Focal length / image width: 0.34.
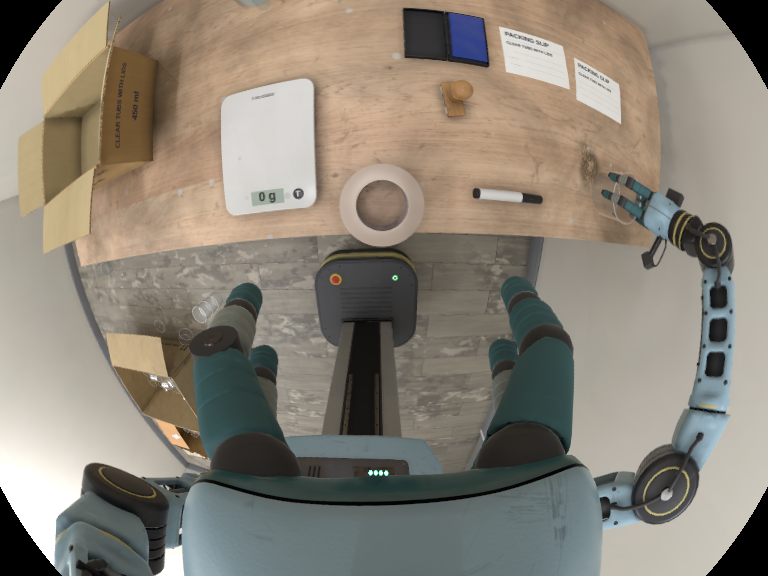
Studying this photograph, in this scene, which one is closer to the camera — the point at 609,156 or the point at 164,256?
the point at 609,156

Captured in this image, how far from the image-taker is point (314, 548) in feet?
0.062

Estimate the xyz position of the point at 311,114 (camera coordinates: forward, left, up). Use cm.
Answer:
(32.9, 11.2, 26.7)

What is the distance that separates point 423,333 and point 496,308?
0.452 metres

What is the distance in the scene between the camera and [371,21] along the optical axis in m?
0.272

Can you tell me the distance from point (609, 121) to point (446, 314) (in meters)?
1.211

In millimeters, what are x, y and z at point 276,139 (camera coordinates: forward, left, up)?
(342, 170, 235)

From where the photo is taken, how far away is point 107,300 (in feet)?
4.386

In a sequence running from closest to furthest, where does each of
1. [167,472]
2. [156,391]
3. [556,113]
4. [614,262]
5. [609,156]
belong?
[556,113]
[609,156]
[614,262]
[156,391]
[167,472]

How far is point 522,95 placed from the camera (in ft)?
1.066

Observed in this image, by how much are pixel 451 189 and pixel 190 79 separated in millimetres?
551

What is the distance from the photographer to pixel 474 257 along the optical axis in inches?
50.60

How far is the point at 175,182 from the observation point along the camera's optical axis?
0.368 meters

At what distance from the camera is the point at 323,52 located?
0.296 meters

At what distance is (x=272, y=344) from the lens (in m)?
1.482

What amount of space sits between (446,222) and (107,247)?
84.2 centimetres

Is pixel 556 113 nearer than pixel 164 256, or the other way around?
pixel 556 113

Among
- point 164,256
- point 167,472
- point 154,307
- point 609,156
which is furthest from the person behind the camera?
point 167,472

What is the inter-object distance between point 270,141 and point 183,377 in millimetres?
1627

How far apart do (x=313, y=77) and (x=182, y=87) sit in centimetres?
28.3

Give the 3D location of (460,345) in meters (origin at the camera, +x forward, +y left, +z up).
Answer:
(1.509, -0.464, -0.349)

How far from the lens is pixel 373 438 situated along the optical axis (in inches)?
15.83

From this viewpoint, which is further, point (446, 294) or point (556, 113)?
point (446, 294)
